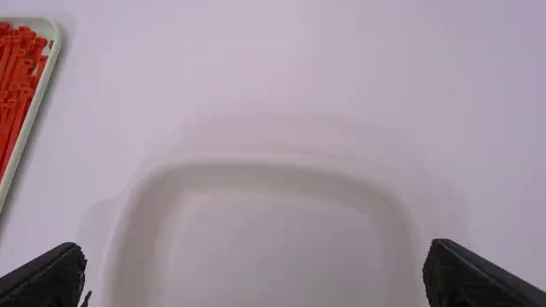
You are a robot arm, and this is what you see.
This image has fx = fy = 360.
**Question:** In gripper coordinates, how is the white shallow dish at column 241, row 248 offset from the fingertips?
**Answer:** left: 1.0 centimetres, down: 10.9 centimetres, forward: 11.6 centimetres

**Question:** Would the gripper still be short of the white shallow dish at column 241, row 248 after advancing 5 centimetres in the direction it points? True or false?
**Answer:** true

